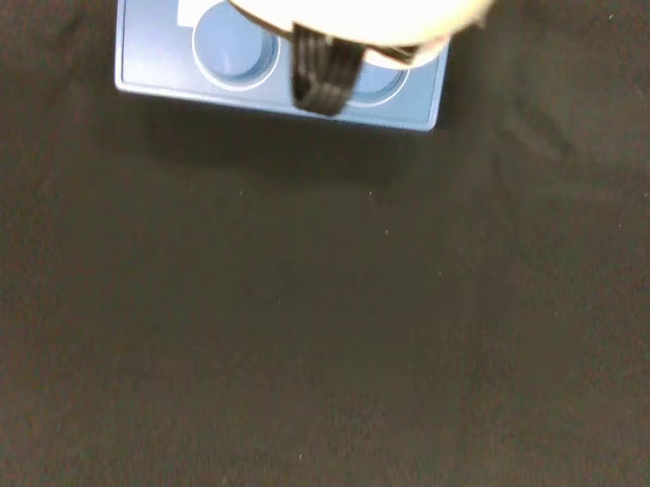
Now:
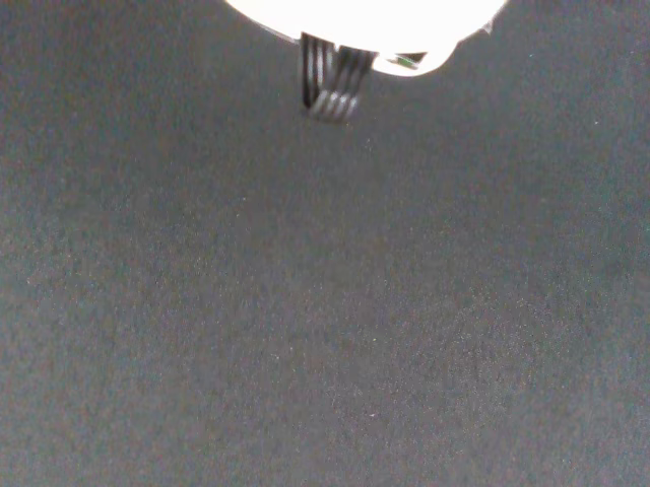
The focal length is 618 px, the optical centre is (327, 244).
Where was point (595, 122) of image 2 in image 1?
[439, 269]
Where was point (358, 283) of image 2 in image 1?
[280, 409]
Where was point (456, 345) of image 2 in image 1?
[363, 452]
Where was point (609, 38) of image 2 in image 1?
[438, 211]
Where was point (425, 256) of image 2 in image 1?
[329, 381]
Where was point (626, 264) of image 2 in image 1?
[483, 372]
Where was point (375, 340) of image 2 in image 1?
[298, 455]
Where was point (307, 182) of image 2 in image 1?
[234, 333]
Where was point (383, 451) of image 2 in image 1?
out of view
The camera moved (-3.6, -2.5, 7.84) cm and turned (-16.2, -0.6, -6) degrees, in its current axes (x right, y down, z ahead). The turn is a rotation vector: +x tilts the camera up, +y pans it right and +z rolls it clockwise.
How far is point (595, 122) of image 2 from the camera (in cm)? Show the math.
In image 1: (439, 269)
Lens distortion: small
Without the rotation = (439, 269) rotated by (16.2, 0.6, 6) degrees = (455, 104)
Disparity in x = 455 - 595 = -140 px
Pixels from centre = 455 - 327 = 128 px
Depth = (focal length * move right - pixels from centre * move ahead) / disparity = (618 * (-3.6) - 128 * 7.84) / (-140) = (-2224.8 - 1003.52) / (-140) = -3228.32 / (-140) = 23.1 cm
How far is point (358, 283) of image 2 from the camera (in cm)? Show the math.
In image 1: (280, 409)
Lens distortion: small
Without the rotation = (280, 409) rotated by (16.2, 0.6, 6) degrees = (281, 226)
Disparity in x = 281 - 358 = -77 px
Pixels from centre = 281 - 327 = -46 px
Depth = (focal length * move right - pixels from centre * move ahead) / disparity = (618 * (-3.6) - (-46) * 7.84) / (-77) = (-2224.8 - (-360.64)) / (-77) = -1864.16 / (-77) = 24.2 cm
